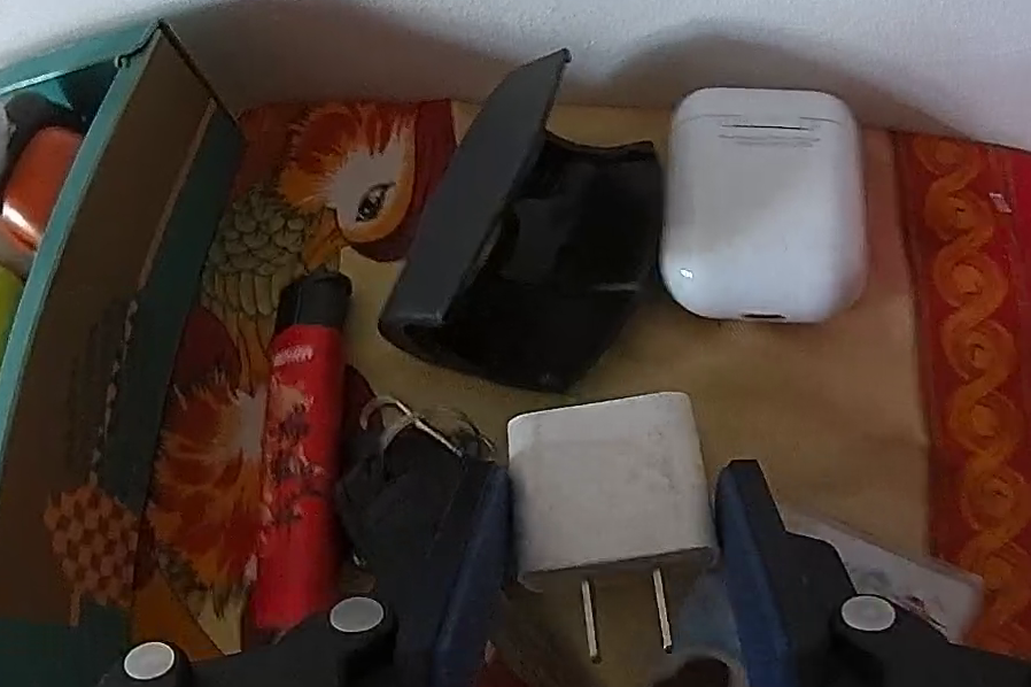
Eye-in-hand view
**Question:** Looking from the camera, where would a wedge on the red lighter stop it from drifting sideways into the white charger plug, right or left?
**Answer:** right

**Question:** For the longest reach from an image edge to the box at (44, 402), should the arm enter from the left or right edge?
**Answer:** right

**Question:** Which direction, right or left from the camera's perspective, does the red lighter travel if someone pushes it directly away from the white charger plug?
**Answer:** left

